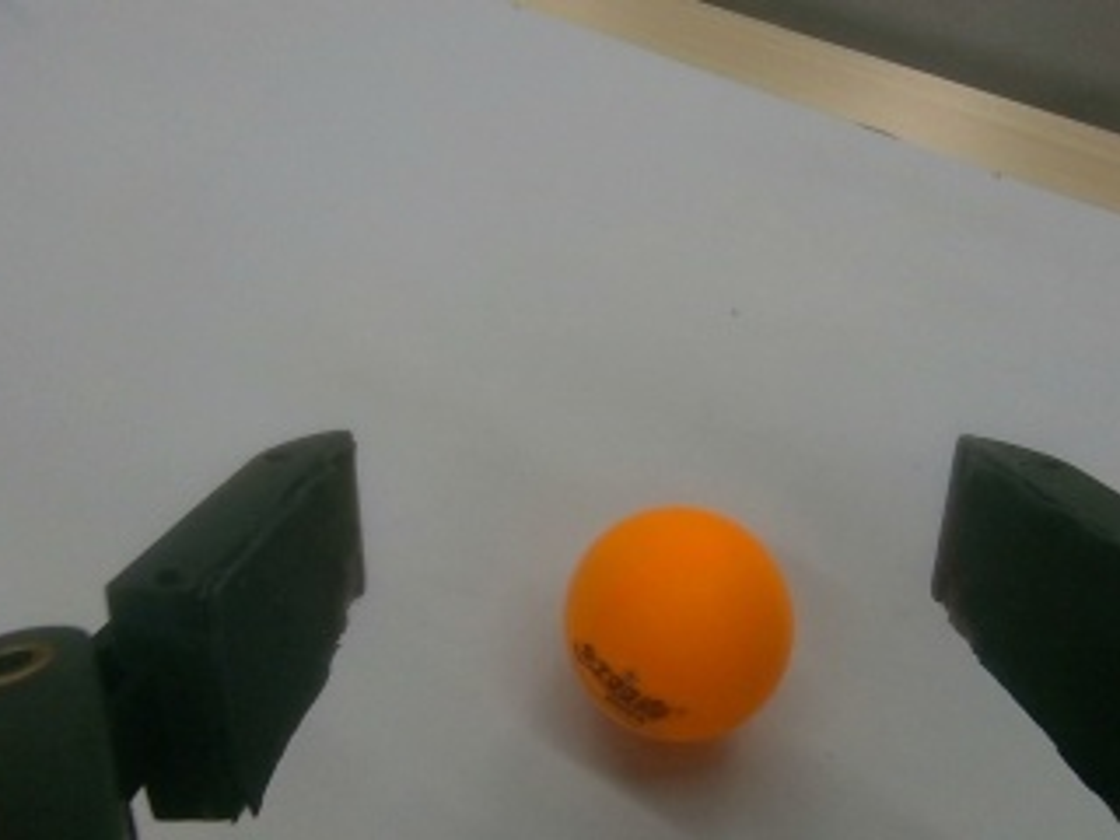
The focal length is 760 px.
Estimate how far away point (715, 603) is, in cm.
12.3
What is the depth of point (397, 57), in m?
0.292
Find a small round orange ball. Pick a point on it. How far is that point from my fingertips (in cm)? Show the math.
Where the fingertips would meet: at (639, 464), depth ≈ 11.2 cm
Small round orange ball: at (677, 621), depth ≈ 12.1 cm
Forward = object depth - fingertip depth = 12.1 - 11.2 = 0.9 cm
Right of the fingertips ≈ 0.7 cm
Down from the fingertips ≈ 2.6 cm
Distance = √(forward² + right² + down²) = √(0.9² + 0.7² + 2.6²) = 2.8 cm
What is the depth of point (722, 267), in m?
0.225
